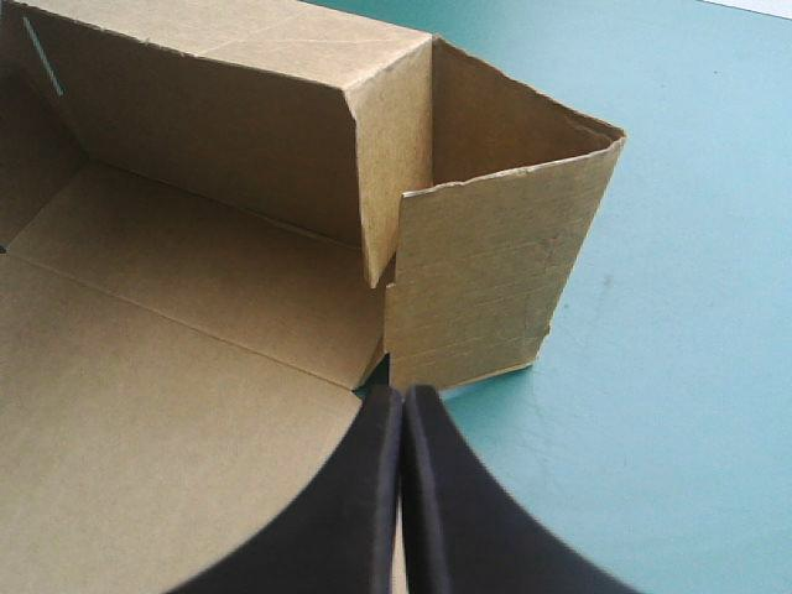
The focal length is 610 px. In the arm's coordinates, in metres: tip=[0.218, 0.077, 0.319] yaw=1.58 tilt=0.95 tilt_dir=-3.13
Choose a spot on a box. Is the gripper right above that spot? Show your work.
Box: at (262, 197)
Where the gripper would land: (394, 583)
Gap right in the image ≈ -0.098 m
Gap up in the image ≈ 0.242 m
Image right, in the arm's axes = (cos(yaw), sin(yaw)) = (cos(1.58), sin(1.58)) = (-0.009, 1.000)
Image up, in the arm's axes = (-sin(yaw), cos(yaw)) = (-1.000, -0.009)
Move = gap right × image right + gap up × image up = -0.098 × (-0.009, 1.000) + 0.242 × (-1.000, -0.009) = (-0.241, -0.100) m
New position = tip + move = (0.218, 0.077) + (-0.241, -0.100) = (-0.023, -0.023) m
Distance to move = √((-0.241)² + (-0.100)²) = 0.261 m
Lined up (within 0.02 m)? 0.261 ≥ 0.02, so no
